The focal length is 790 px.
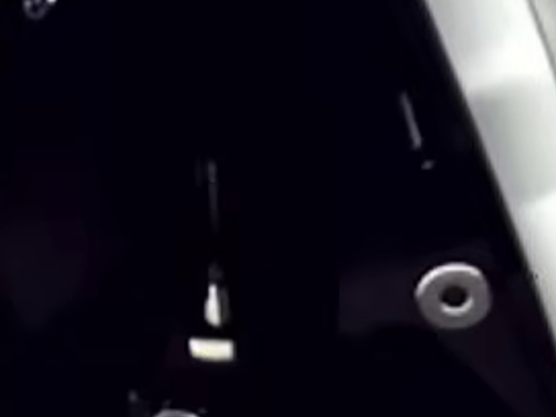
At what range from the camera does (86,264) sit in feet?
0.613

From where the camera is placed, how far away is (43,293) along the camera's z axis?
0.193 metres

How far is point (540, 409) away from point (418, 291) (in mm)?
51

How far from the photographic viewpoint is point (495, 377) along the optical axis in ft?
0.623

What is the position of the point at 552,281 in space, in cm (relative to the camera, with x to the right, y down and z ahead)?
(6.6, 1.8, 18.0)

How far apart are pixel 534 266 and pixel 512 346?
0.021 metres

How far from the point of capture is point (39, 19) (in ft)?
0.537

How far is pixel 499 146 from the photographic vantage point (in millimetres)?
168

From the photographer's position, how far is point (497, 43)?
15.8 centimetres

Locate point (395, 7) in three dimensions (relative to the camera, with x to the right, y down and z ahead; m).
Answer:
(0.023, -0.040, 0.150)

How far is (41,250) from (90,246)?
0.014 meters

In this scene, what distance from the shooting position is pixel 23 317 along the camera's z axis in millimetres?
198

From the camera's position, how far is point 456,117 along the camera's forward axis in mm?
153

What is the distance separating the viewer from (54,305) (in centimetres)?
19.4

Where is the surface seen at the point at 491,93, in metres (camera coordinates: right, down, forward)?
(0.046, -0.025, 0.163)
